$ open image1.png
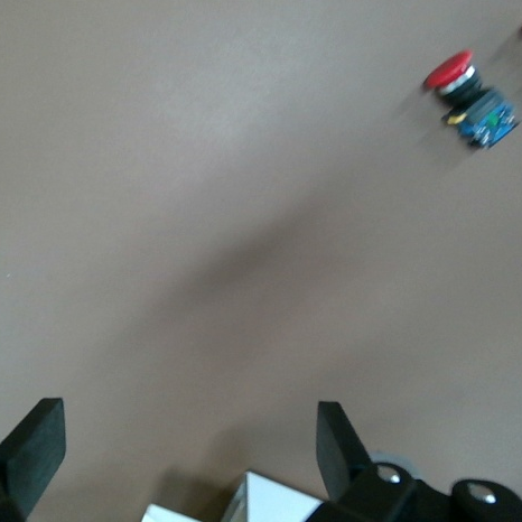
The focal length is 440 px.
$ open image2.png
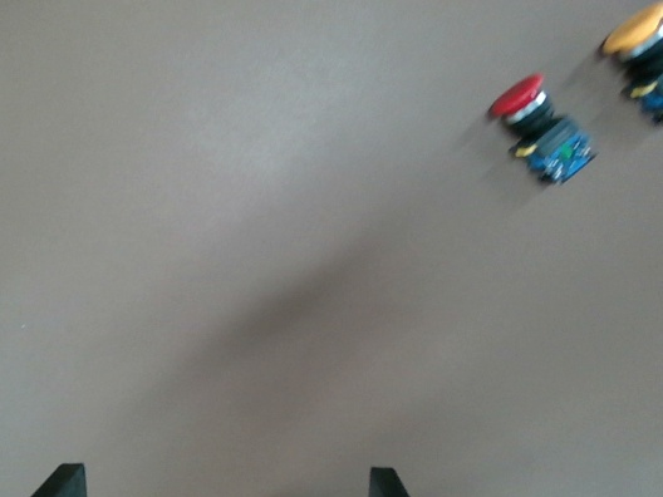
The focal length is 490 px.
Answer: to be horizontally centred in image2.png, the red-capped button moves left.
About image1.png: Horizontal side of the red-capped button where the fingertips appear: left
